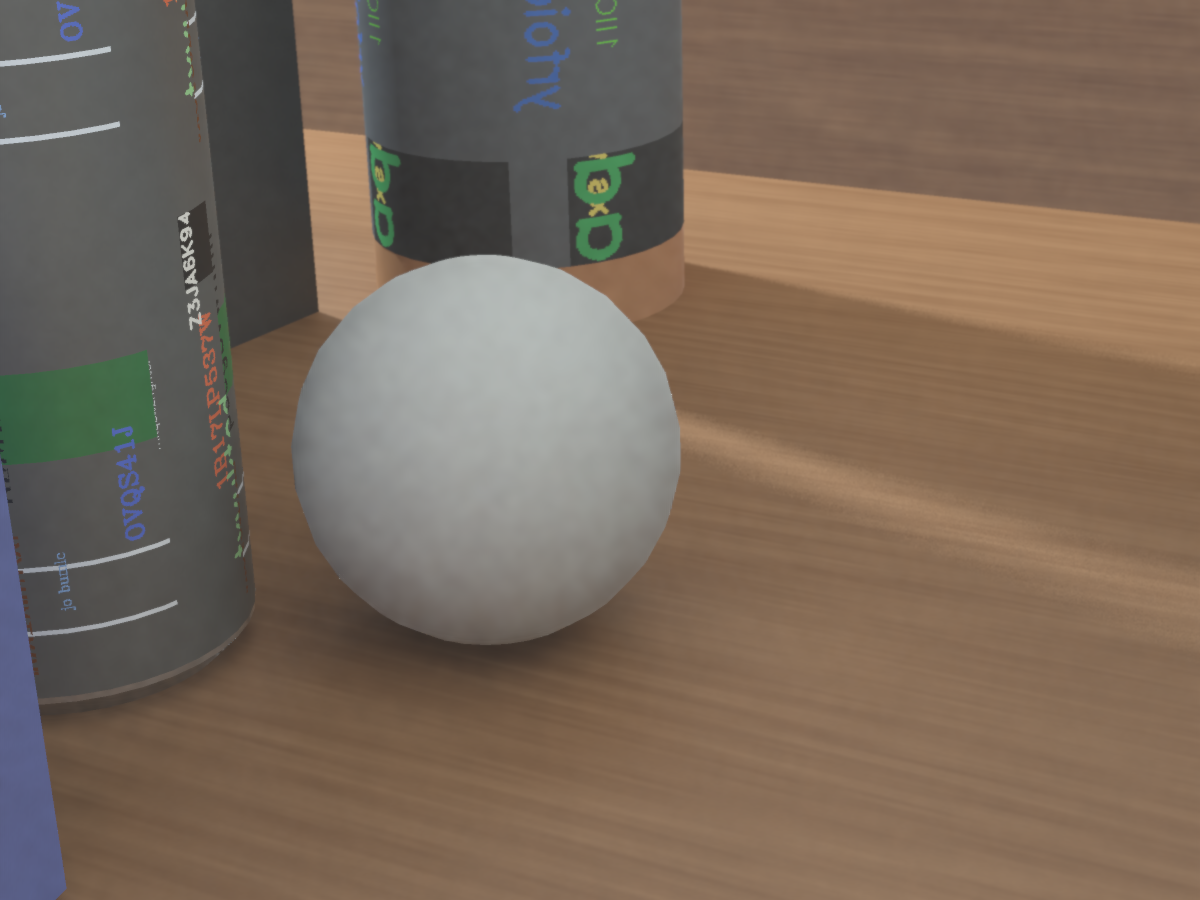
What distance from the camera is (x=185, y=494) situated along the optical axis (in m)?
0.28

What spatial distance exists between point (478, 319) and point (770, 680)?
0.07 m

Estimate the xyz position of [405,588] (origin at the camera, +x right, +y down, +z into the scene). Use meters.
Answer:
(-0.027, 0.019, 0.280)

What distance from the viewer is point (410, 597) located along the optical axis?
281 mm

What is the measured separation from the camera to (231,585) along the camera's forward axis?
0.968 feet

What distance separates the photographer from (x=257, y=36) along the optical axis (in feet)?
1.37

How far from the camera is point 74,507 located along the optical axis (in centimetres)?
27.2

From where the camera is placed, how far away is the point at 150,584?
0.922ft

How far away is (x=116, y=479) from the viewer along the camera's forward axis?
27.3 cm

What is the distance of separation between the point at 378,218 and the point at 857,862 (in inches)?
9.13

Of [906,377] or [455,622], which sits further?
[906,377]

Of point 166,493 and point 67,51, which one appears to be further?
point 166,493

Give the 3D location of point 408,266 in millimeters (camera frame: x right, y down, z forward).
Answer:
(-41, -39, 435)

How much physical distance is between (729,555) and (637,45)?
133 millimetres

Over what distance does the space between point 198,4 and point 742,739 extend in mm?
205

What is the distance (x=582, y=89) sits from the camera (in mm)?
412

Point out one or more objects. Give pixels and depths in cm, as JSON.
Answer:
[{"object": "ball", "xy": [486, 450], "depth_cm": 27.0}]

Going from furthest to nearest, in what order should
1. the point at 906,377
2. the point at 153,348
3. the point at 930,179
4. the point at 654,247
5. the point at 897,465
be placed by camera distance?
the point at 930,179 → the point at 654,247 → the point at 906,377 → the point at 897,465 → the point at 153,348
